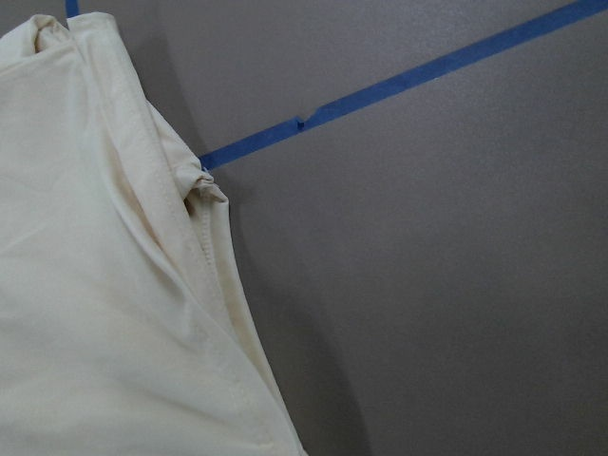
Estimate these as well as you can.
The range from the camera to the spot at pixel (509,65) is 214 millimetres.
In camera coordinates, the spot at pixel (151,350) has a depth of 223 millimetres.
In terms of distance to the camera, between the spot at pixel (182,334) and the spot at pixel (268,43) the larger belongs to the spot at pixel (268,43).
